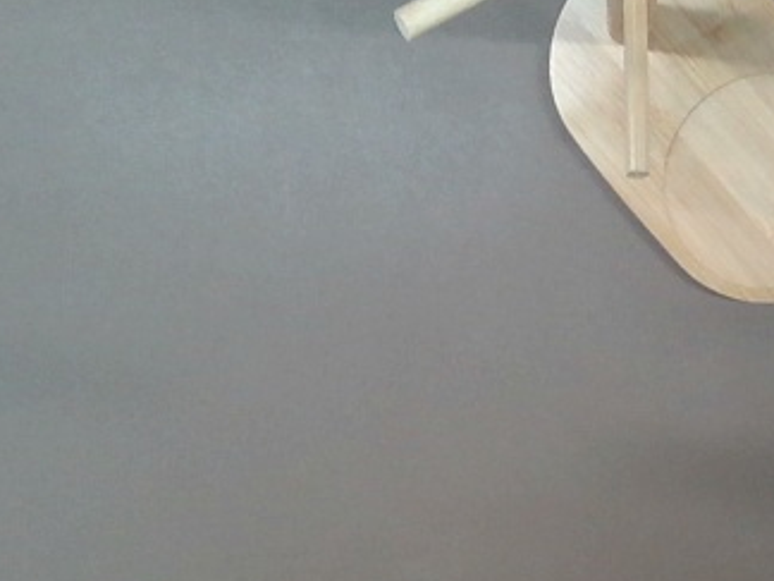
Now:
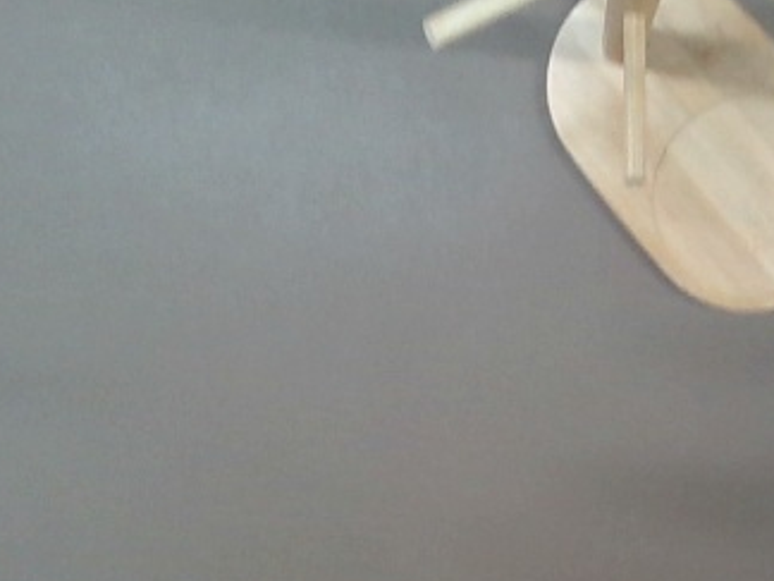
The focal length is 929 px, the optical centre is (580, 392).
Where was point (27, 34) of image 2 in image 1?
[11, 33]
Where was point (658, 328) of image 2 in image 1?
[673, 323]
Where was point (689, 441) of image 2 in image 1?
[708, 439]
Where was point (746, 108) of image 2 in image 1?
[762, 88]
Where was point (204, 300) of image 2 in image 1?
[201, 303]
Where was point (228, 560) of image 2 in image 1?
[235, 569]
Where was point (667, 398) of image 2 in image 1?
[684, 395]
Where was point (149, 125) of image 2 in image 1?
[139, 124]
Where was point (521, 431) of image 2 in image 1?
[533, 433]
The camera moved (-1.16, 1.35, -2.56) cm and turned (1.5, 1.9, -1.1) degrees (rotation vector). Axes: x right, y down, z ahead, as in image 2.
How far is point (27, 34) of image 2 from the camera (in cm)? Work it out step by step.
Match in image 1: (11, 33)
Lens distortion: too large to triangulate
Estimated depth ≈ 54.8 cm
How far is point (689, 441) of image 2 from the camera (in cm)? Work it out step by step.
Match in image 1: (708, 439)
Lens distortion: small
Without the rotation = (708, 439) rotated by (-1.5, -1.9, 1.1) degrees = (676, 465)
Disparity in y = 465 − 441 = 24 px
Pixels from centre = 465 − 392 = 73 px
Depth = (focal length × move down − pixels from centre × move ahead) / disparity = (929 × 1.35 − 73 × (-2.56)) / 24 = (1254.15 − (-186.88)) / 24 = 1441.03 / 24 = 60.0 cm
